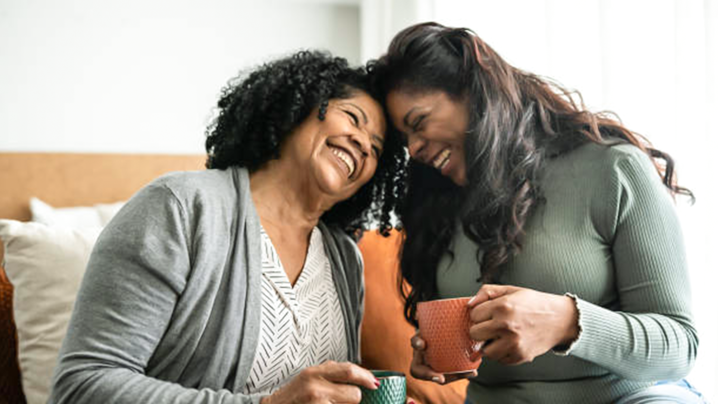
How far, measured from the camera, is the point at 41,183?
2.30 metres

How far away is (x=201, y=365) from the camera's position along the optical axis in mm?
1067

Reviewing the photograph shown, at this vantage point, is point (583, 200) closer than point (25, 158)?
Yes

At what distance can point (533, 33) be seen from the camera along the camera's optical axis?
1871 millimetres

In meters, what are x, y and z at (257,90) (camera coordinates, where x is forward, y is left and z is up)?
(1.34, 0.22, 0.25)

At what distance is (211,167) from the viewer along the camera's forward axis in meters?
1.38

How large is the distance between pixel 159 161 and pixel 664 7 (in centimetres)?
190

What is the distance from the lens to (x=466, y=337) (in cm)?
93

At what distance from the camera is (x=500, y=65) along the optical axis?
1.23m

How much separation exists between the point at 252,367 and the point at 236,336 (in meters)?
0.08

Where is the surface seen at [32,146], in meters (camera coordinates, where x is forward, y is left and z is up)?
(2.43, 1.31, 0.22)

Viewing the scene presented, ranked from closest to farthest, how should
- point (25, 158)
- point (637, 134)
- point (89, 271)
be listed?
point (89, 271) < point (637, 134) < point (25, 158)

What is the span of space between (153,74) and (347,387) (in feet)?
7.05

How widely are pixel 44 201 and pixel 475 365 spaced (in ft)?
6.30

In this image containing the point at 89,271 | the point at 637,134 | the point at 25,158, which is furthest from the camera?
the point at 25,158

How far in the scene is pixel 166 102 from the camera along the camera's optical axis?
8.77ft

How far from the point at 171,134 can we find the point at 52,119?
47 cm

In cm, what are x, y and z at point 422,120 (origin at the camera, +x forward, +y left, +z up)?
(125, -13, 17)

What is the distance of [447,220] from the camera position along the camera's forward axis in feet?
4.46

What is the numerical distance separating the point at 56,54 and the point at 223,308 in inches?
74.9

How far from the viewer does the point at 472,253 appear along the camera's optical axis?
1249 millimetres

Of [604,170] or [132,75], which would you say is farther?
[132,75]
